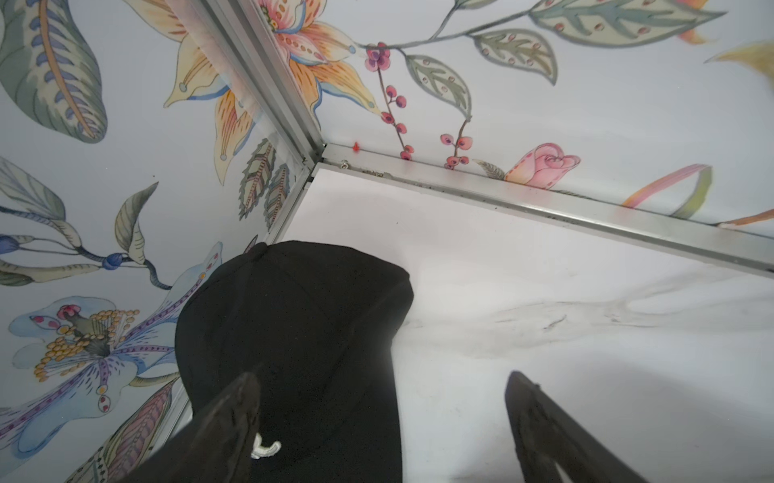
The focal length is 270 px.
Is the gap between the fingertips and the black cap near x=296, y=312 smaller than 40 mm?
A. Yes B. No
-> B. No
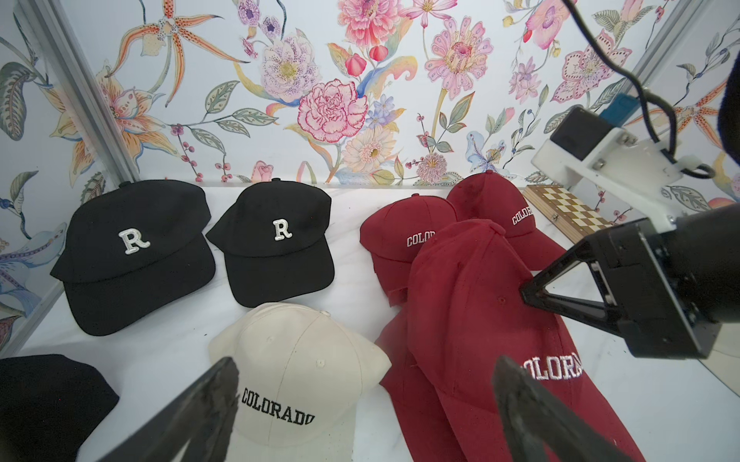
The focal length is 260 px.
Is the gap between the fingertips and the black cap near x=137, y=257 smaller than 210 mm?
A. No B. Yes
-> A. No
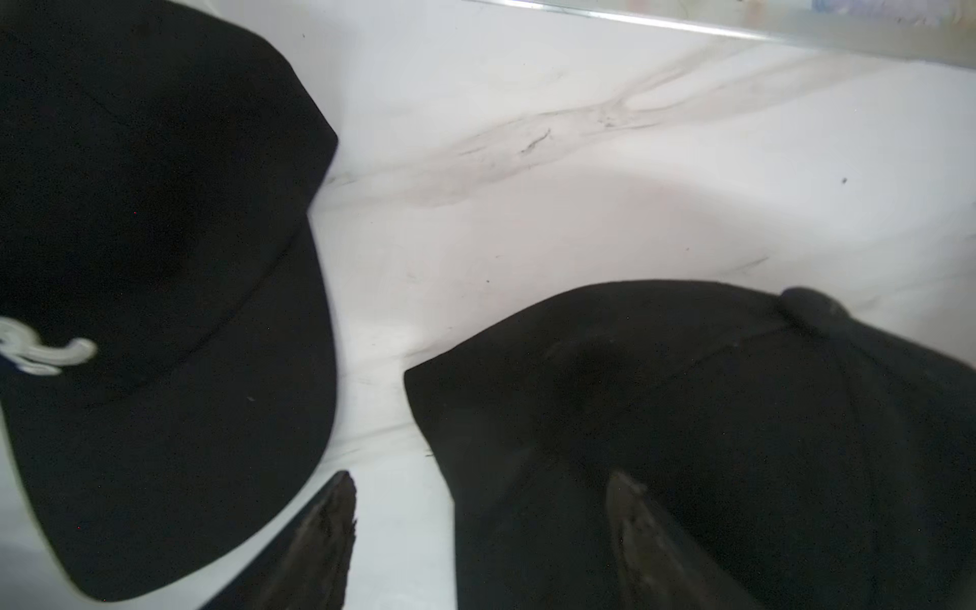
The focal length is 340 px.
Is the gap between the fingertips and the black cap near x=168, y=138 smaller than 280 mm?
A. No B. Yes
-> B. Yes
